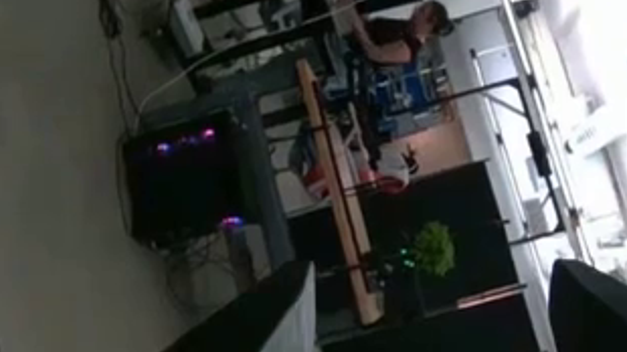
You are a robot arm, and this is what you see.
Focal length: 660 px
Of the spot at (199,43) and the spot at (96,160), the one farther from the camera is the spot at (199,43).
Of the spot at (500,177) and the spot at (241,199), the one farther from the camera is the spot at (500,177).
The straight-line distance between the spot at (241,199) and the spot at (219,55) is 106cm.
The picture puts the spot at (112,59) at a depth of 317cm.
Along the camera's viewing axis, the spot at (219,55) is 365cm out.
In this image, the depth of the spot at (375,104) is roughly 349cm.
